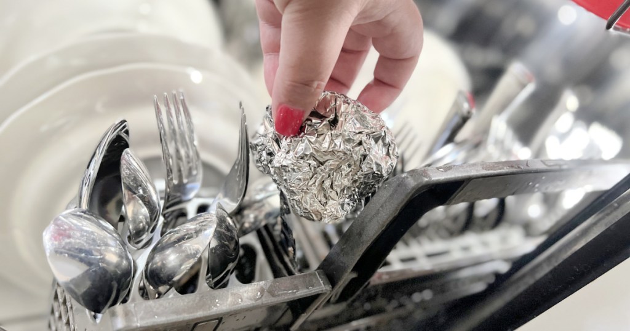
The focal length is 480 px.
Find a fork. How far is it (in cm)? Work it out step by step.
Position in the image: (178, 154)
Opposite edges: (173, 224), (175, 91)
Size in pixels = sqrt((175 - 173)**2 + (224 - 91)**2) = 133 px
True size ~ 7.7 cm
Distance = focal length * true size / size in pixels = 480 * 7.7 / 133 = 27.8 cm
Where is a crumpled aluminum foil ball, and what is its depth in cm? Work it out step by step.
Position in the image: (328, 158)
Opposite edges: (261, 171), (394, 142)
Size in pixels = sqrt((394 - 261)**2 + (171 - 142)**2) = 136 px
True size ~ 6.7 cm
Distance = focal length * true size / size in pixels = 480 * 6.7 / 136 = 23.6 cm
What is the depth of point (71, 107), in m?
0.310
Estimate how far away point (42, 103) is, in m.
0.300
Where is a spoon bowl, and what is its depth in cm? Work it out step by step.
Position in the image: (88, 259)
Opposite edges: (59, 215), (116, 303)
Size in pixels = sqrt((116 - 59)**2 + (303 - 215)**2) = 105 px
True size ~ 4.1 cm
Distance = focal length * true size / size in pixels = 480 * 4.1 / 105 = 18.7 cm
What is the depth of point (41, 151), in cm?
30.2
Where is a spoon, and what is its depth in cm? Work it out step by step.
Position in the image: (105, 175)
Opposite edges: (98, 214), (116, 122)
Size in pixels = sqrt((116 - 98)**2 + (214 - 122)**2) = 94 px
True size ~ 4.6 cm
Distance = focal length * true size / size in pixels = 480 * 4.6 / 94 = 23.5 cm
